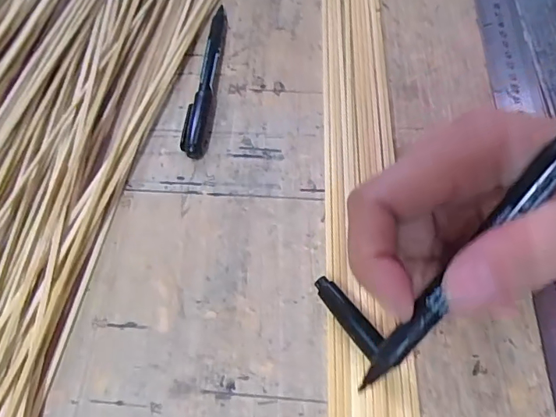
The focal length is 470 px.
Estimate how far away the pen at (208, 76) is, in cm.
30.2
